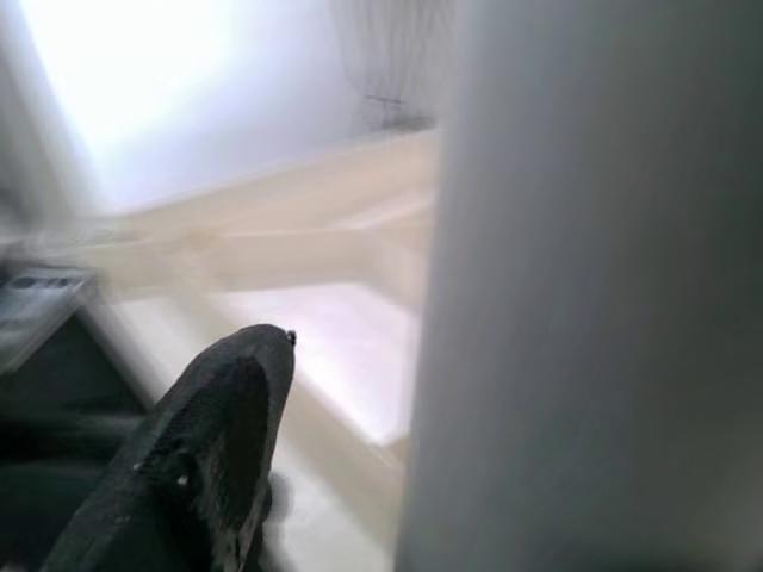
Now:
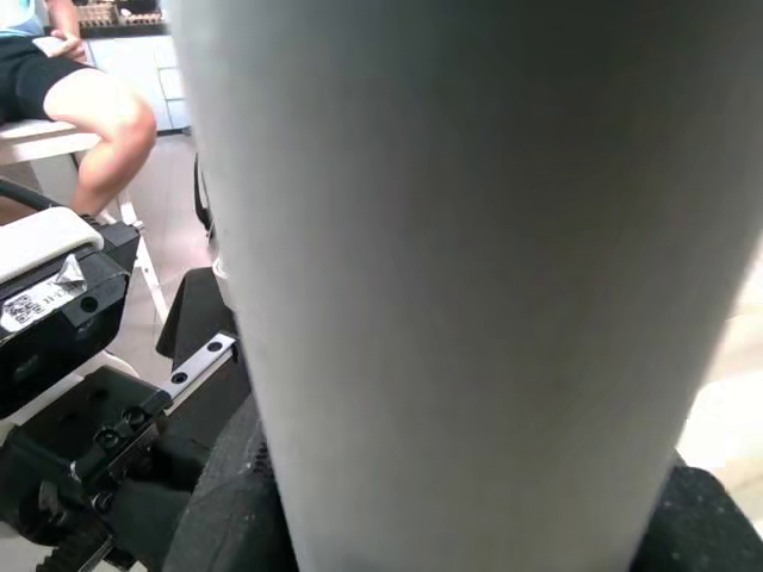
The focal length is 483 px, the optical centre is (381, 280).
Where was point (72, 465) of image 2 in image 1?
out of view
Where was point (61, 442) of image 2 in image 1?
out of view
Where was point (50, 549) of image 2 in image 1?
out of view
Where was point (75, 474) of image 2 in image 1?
out of view
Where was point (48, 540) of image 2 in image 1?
out of view
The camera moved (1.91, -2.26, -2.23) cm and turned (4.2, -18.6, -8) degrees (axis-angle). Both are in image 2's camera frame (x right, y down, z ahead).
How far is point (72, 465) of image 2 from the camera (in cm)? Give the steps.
In image 1: out of view, so can't triangulate
Depth by eye ≈ 14.0 cm
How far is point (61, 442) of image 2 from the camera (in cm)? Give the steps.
In image 1: out of view, so can't triangulate
Depth by eye ≈ 14.6 cm
